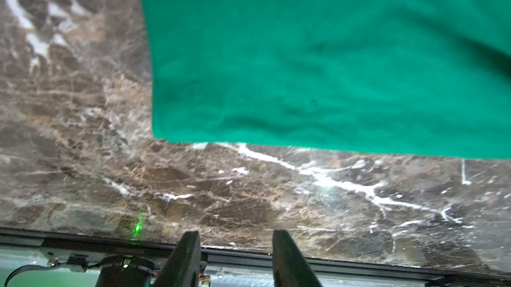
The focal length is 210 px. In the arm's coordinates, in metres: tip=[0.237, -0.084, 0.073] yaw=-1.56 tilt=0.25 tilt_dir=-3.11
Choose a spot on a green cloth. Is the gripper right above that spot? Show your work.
Green cloth: pixel (343, 43)
Going straight down, the gripper lands at: (234, 142)
Error right in the picture: about 0.054 m
Error up in the picture: about 0.061 m
Picture right, in the arm's axes = (cos(yaw), sin(yaw)) = (cos(-1.56), sin(-1.56)) = (0.011, -1.000)
Picture up, in the arm's axes = (-sin(yaw), cos(yaw)) = (1.000, 0.011)
Move = error right * picture right + error up * picture up = 0.054 * (0.011, -1.000) + 0.061 * (1.000, 0.011) = (0.062, -0.053) m
Target = tip + move = (0.237, -0.084) + (0.062, -0.053) = (0.299, -0.137) m
Distance to move = sqrt(0.062^2 + (-0.053)^2) = 0.082 m
Lined up (within 0.02 m)? 0.082 >= 0.02, so no
